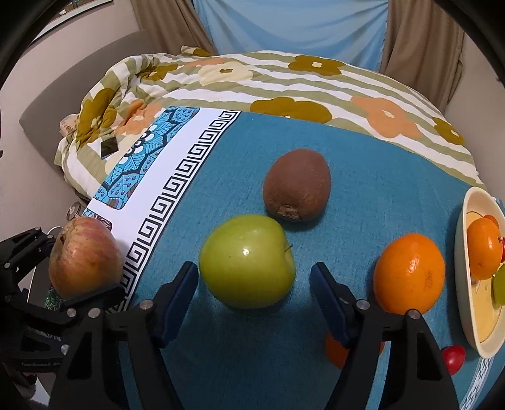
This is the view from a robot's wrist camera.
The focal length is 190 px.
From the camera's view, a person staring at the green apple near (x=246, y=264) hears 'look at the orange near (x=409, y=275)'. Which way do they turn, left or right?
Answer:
Right.
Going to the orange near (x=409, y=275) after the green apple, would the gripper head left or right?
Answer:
Right.
